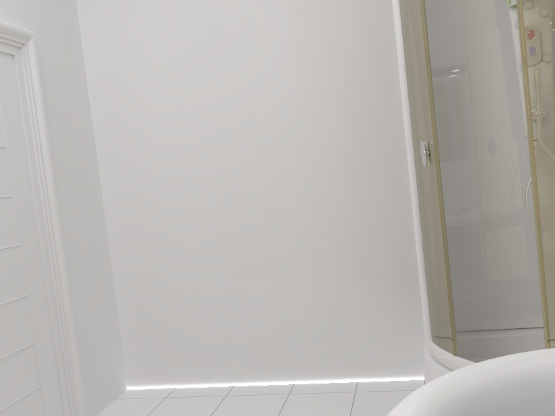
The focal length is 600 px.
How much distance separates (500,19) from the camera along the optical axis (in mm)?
2778

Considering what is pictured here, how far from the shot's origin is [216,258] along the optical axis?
3.18 m

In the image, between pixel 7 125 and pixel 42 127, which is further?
pixel 42 127

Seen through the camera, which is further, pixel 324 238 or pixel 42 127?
pixel 324 238

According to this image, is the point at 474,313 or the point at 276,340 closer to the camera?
the point at 474,313

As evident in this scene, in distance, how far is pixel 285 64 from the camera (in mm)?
3026

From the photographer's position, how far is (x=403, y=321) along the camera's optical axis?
3.00 meters

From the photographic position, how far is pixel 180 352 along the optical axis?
10.7ft

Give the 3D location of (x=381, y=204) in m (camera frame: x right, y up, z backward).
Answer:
(0.52, 0.02, -2.98)

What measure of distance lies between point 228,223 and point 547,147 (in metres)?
1.66

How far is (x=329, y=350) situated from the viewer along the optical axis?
3093 mm

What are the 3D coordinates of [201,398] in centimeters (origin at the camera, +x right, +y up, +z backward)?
(-39, -98, -307)

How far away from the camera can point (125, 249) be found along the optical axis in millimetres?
3290

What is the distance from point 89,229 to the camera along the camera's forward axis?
3128 mm

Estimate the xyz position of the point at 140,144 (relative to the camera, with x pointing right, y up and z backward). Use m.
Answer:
(-0.74, 0.34, -3.22)

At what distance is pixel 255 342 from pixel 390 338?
704 millimetres

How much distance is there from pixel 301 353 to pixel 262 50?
1575 mm

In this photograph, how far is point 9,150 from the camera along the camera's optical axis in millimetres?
2555

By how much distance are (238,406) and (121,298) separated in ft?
3.02

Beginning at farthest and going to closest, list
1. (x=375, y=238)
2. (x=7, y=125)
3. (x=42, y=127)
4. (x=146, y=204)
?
(x=146, y=204) > (x=375, y=238) > (x=42, y=127) > (x=7, y=125)

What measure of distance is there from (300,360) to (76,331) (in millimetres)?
1138

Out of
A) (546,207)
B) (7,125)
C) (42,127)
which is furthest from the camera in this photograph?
(42,127)

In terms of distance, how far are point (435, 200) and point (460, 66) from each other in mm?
805
